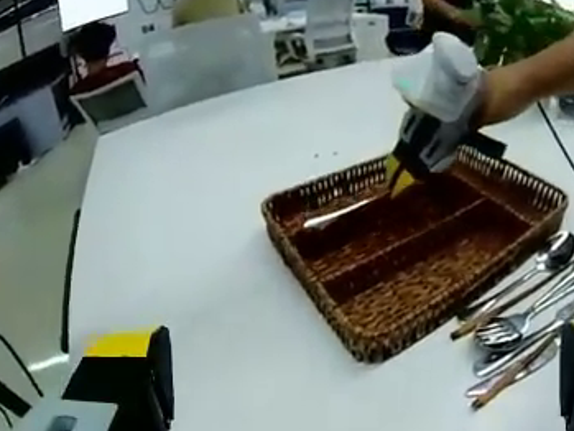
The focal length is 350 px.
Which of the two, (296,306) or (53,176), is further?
(53,176)

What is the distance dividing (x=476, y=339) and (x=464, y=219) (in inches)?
6.55

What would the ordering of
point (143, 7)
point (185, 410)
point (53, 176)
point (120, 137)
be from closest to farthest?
point (185, 410) → point (120, 137) → point (53, 176) → point (143, 7)

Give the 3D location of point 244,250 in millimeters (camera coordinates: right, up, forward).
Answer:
(-58, -47, 462)

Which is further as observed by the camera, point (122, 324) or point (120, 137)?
point (120, 137)

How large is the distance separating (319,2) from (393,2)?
2907mm

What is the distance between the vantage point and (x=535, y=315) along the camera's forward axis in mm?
290

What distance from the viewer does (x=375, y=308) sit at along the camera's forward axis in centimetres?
34.8

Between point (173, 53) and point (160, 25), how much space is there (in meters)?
3.62

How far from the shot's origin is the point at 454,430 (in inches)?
9.06

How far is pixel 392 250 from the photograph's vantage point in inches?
14.23

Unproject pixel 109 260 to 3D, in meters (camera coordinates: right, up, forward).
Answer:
(-0.274, -0.073, 0.480)

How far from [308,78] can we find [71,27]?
2240 mm

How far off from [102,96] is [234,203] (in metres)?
1.36

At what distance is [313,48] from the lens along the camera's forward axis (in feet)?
8.37

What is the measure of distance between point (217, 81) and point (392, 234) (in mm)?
902

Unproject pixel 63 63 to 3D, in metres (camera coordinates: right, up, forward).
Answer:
(-2.665, 1.596, 3.102)

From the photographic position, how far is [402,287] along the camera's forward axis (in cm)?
36.5

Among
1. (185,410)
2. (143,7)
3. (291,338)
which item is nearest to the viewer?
(185,410)

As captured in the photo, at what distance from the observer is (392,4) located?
442.5 centimetres

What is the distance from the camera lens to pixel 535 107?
70.1 cm

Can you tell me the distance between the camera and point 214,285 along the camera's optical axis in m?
0.42
